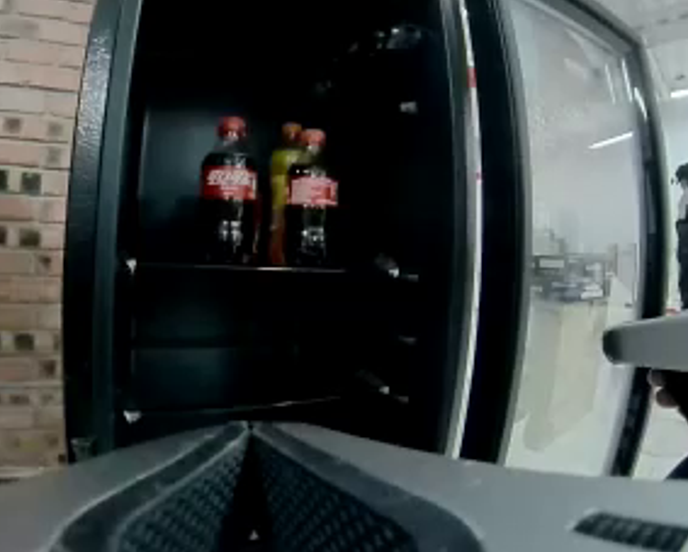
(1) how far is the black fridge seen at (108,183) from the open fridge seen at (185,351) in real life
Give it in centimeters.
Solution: Close to 39.7 centimeters.
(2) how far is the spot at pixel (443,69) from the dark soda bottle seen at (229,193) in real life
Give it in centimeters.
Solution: Close to 31.2 centimeters.
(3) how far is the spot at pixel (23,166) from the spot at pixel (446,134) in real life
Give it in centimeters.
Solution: Close to 79.4 centimeters.
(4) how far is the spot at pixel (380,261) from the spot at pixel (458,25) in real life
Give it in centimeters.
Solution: Close to 29.1 centimeters.
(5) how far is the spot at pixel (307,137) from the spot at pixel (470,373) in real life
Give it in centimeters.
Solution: Close to 31.8 centimeters.
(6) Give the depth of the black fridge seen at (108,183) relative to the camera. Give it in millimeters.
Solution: It's about 200 millimeters away.
